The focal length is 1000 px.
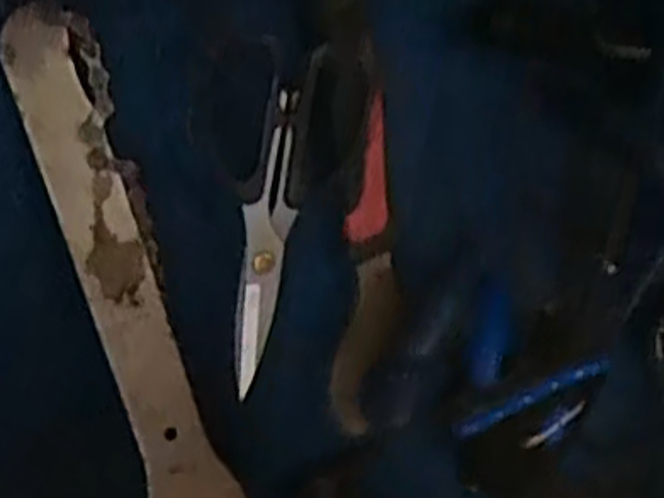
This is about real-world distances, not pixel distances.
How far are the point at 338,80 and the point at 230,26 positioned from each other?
0.192 feet

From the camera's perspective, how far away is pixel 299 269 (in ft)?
1.741

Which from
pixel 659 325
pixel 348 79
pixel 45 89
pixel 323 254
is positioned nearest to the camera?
pixel 45 89

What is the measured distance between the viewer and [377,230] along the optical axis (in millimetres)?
551

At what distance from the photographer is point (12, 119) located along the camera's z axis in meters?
0.431

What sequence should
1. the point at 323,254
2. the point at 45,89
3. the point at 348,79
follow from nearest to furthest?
1. the point at 45,89
2. the point at 348,79
3. the point at 323,254

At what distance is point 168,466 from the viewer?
47.3 cm

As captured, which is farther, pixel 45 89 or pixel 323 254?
pixel 323 254

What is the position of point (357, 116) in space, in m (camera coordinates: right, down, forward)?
(0.013, -0.066, 0.498)

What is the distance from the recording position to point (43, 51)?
16.97 inches

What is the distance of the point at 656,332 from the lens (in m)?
0.695

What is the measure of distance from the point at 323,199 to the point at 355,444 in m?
0.157

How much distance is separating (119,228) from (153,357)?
62 millimetres

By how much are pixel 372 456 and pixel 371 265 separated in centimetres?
11.9

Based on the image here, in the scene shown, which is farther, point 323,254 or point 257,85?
point 323,254

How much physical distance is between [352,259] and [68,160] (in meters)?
0.170

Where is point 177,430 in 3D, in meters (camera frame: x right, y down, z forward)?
(-0.073, 0.086, 0.470)

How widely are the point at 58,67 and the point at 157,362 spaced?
140 millimetres

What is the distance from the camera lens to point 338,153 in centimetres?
50.4

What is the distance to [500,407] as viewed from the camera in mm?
598

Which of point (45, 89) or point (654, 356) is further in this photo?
point (654, 356)

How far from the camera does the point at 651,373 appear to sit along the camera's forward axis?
70.4cm

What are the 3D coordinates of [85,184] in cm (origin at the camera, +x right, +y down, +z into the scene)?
(-11.0, -2.9, 44.6)
